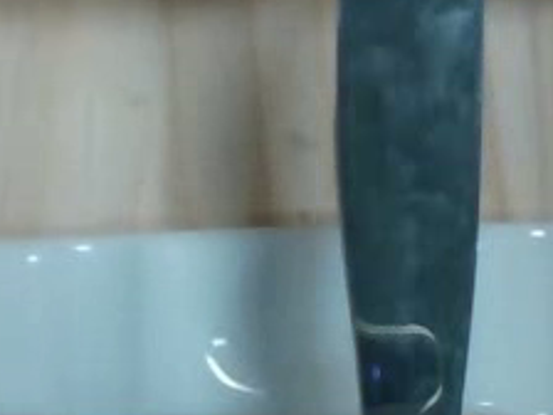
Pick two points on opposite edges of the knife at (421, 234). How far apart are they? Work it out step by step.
Physical size ~ 1.6 cm
Endpoints: (344, 232), (477, 236)
Size in pixels = sqrt((477 - 344)**2 + (236 - 232)**2) = 133 px
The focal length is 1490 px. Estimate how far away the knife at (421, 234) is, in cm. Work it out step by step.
Depth = focal length * physical size / size in pixels = 1490 * 1.6 / 133 = 17.9 cm
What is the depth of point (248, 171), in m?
0.264
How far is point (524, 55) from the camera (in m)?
0.267
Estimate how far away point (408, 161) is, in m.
0.177
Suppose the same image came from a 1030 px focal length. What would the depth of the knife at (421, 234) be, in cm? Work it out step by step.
Depth = focal length * physical size / size in pixels = 1030 * 1.6 / 133 = 12.4 cm
